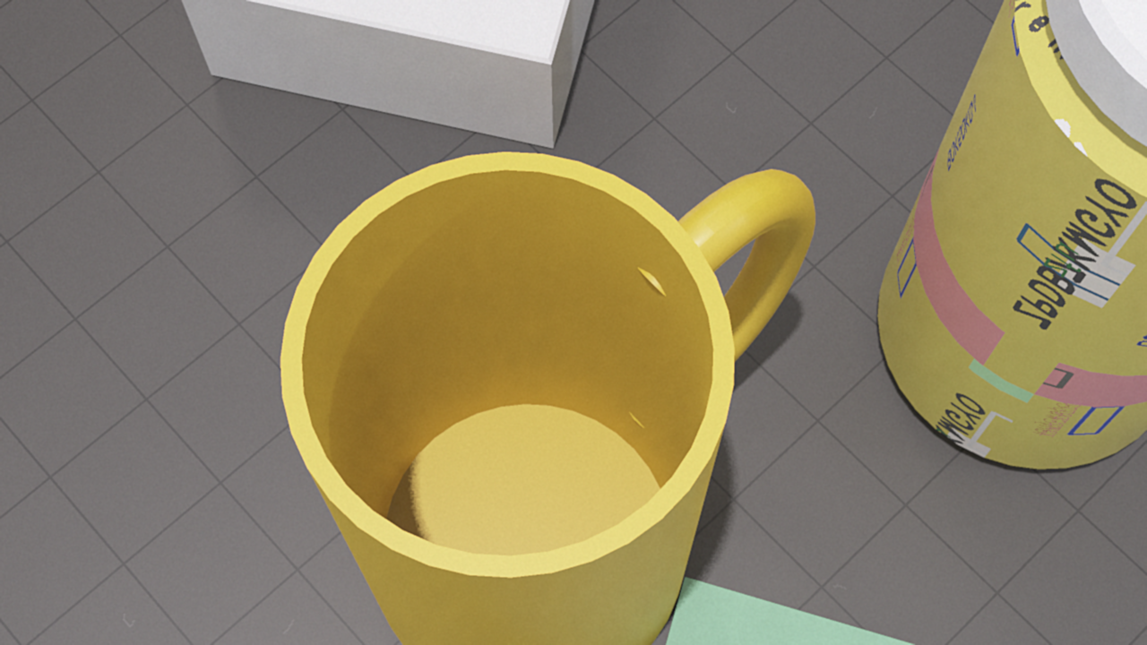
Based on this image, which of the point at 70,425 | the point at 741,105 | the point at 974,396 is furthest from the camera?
the point at 741,105

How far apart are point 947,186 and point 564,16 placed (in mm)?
97

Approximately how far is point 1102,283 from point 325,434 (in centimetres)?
12.5

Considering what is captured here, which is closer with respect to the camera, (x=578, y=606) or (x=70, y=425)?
(x=578, y=606)

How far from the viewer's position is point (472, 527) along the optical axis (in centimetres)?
33.9

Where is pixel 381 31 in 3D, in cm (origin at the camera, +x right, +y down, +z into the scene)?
(-4.1, -6.1, 34.6)

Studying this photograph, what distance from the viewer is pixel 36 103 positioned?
0.381 meters

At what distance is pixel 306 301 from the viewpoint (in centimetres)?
24.0

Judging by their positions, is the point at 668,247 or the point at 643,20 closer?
the point at 668,247

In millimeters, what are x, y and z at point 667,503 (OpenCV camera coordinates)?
(13, 25, 229)

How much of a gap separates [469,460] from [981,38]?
0.521ft

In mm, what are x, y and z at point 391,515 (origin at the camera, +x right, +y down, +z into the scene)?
(-38, 40, 340)

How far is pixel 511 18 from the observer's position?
0.345 m

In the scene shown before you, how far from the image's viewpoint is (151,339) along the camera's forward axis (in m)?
0.359

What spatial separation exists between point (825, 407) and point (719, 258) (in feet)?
0.330

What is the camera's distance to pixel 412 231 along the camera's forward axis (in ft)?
0.846

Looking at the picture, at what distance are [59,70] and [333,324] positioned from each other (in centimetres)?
16.5

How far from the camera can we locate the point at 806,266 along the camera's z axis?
36.6 centimetres

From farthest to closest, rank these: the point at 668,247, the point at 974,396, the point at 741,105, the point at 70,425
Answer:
the point at 741,105
the point at 70,425
the point at 974,396
the point at 668,247

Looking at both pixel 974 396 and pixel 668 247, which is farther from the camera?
pixel 974 396

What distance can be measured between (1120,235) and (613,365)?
0.102m

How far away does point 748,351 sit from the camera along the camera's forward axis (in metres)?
0.358

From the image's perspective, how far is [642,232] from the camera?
250 mm
